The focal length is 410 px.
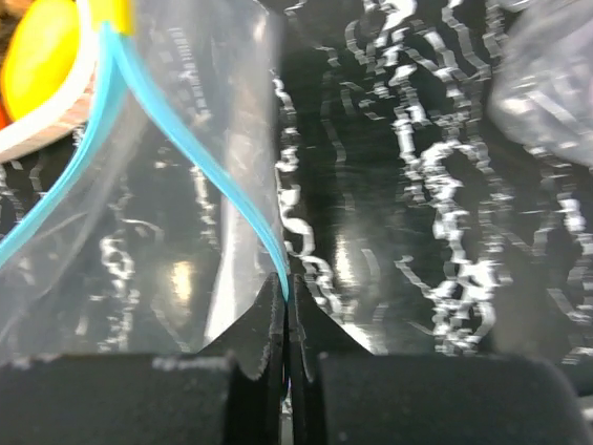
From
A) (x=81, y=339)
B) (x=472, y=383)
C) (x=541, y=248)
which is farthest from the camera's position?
(x=81, y=339)

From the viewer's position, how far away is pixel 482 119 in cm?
36.8

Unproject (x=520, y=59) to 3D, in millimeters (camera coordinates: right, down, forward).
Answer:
(193, -141, 357)

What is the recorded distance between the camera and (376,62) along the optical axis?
374 millimetres

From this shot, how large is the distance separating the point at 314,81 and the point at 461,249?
0.660ft

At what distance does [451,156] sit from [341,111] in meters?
0.106

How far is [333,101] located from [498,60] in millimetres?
150

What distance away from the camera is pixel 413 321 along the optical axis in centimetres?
36.9

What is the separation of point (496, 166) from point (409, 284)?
131 mm

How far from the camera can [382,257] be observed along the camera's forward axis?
371 mm

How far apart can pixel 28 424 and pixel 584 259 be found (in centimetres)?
43.1

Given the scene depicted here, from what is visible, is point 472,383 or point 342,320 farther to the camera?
point 342,320

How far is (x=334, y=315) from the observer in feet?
1.224

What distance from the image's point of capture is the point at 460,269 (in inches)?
14.47

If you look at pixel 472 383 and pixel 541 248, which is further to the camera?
pixel 541 248

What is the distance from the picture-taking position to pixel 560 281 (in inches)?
14.28

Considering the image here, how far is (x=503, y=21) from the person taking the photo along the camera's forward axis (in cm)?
36.8

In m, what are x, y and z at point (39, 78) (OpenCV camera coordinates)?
(-0.203, -0.114, 0.321)

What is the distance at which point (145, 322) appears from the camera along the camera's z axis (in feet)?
1.266

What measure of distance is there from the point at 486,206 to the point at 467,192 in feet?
0.068

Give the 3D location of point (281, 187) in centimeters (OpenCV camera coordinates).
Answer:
(-1.3, -3.2, 37.7)

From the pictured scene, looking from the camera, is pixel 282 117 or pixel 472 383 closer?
pixel 472 383

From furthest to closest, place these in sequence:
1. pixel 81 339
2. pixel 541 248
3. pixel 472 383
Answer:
pixel 81 339 > pixel 541 248 > pixel 472 383
